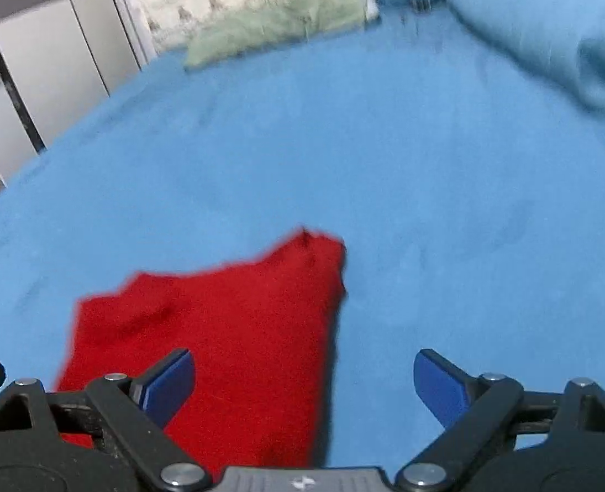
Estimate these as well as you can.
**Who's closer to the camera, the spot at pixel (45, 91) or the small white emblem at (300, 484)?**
The small white emblem at (300, 484).

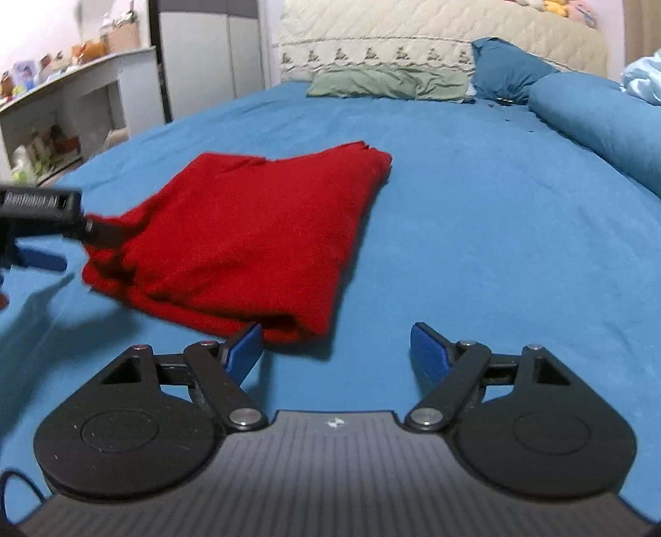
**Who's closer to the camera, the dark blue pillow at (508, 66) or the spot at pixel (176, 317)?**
The spot at pixel (176, 317).

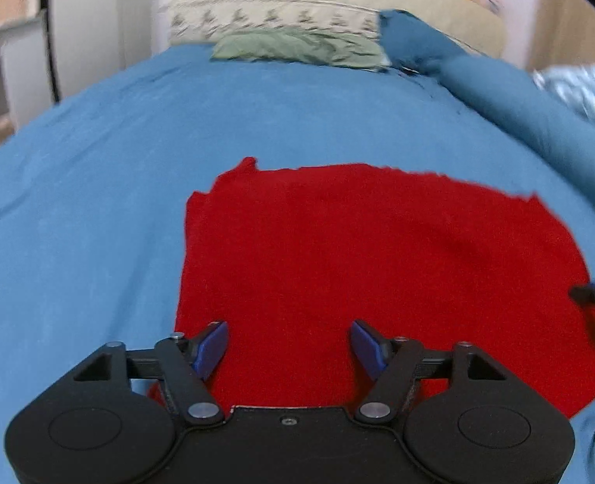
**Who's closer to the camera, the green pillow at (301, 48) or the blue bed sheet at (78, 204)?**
The blue bed sheet.

